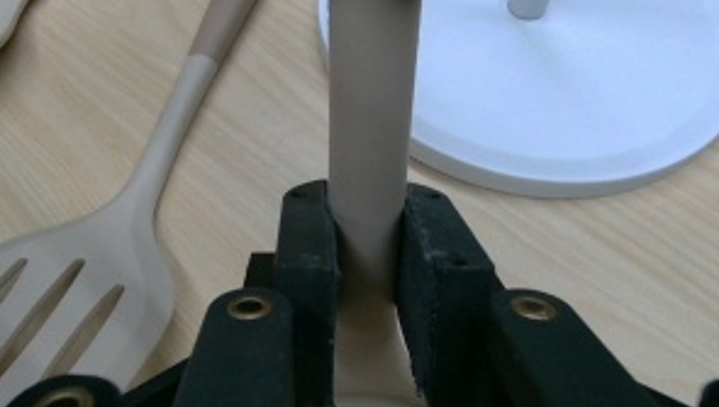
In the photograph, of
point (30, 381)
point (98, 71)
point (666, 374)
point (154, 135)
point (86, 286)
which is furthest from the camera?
point (98, 71)

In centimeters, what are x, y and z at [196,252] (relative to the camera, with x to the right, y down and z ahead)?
(-6.6, 2.0, 21.0)

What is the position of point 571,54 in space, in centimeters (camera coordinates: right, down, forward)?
(10.0, -7.1, 25.8)

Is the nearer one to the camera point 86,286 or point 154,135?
point 86,286

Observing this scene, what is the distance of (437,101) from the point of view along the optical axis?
0.787 feet

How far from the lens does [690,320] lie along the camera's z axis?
20.9cm

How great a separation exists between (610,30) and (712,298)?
0.437ft

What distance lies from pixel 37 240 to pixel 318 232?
15.8cm

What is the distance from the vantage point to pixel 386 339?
0.095 metres

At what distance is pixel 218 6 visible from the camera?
0.259 metres

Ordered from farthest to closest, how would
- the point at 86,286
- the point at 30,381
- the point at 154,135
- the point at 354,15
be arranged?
the point at 154,135 > the point at 86,286 > the point at 30,381 > the point at 354,15

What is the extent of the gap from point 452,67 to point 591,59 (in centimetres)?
6.6

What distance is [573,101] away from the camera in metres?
0.245

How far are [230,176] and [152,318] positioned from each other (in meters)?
0.075

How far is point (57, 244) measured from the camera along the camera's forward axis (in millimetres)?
186

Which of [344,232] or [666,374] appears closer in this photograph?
[344,232]

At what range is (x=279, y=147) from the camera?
0.236 m

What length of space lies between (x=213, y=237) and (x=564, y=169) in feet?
0.483

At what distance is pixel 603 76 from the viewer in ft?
0.829

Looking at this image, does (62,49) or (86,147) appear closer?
(86,147)

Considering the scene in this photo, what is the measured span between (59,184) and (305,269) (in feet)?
0.647

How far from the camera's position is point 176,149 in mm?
229

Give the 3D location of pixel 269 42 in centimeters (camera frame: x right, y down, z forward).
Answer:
(-4.6, -8.2, 26.7)
